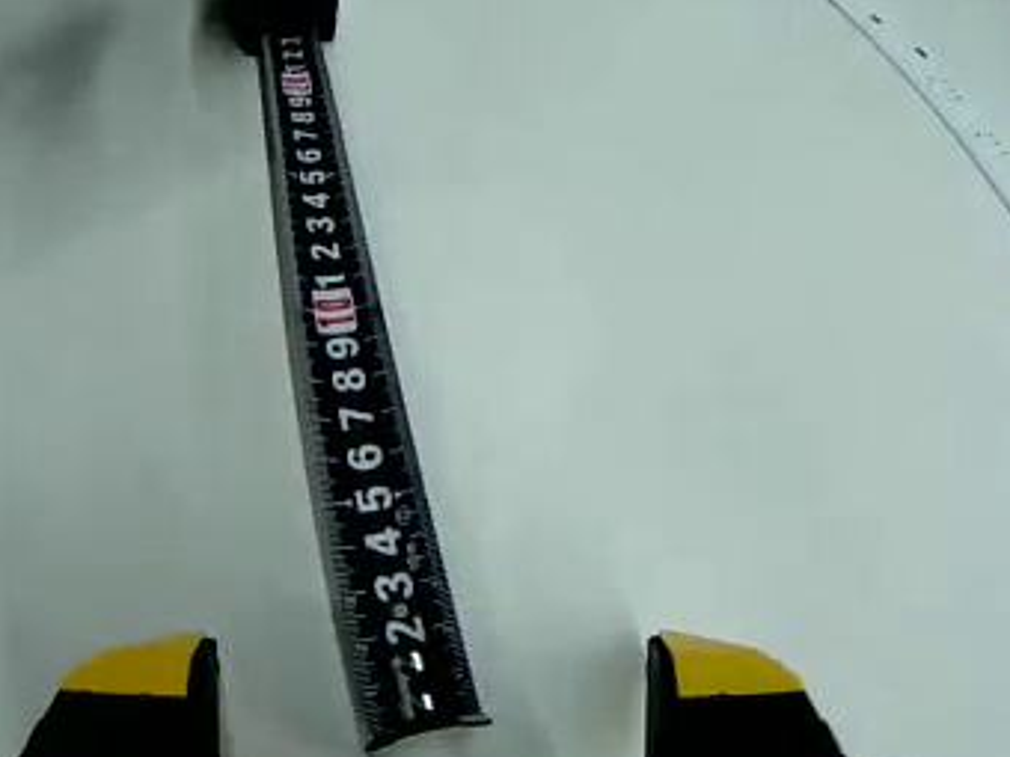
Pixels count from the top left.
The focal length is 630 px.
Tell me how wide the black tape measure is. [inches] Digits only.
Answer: 1.0
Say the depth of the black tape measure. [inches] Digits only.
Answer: 4.5
